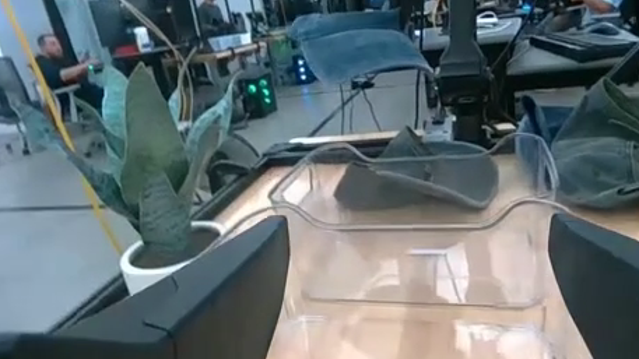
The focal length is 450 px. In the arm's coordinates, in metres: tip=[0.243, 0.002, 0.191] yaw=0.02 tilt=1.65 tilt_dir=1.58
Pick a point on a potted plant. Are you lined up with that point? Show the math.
Potted plant: pixel (151, 179)
Spot straight below the gripper: below the picture
Gap right in the picture ≈ -0.190 m
Gap up in the picture ≈ 0.236 m
Picture right, in the arm's axes = (cos(yaw), sin(yaw)) = (cos(0.02), sin(0.02)) = (1.000, 0.020)
Picture up, in the arm's axes = (-sin(yaw), cos(yaw)) = (-0.020, 1.000)
Move = gap right × picture right + gap up × picture up = -0.190 × (1.000, 0.020) + 0.236 × (-0.020, 1.000) = (-0.195, 0.232) m
Target = tip + move = (0.243, 0.002) + (-0.195, 0.232) = (0.048, 0.234) m
Distance to move = √((-0.195)² + 0.232²) = 0.303 m
Lined up (within 0.02 m)? 0.303 ≥ 0.02, so no
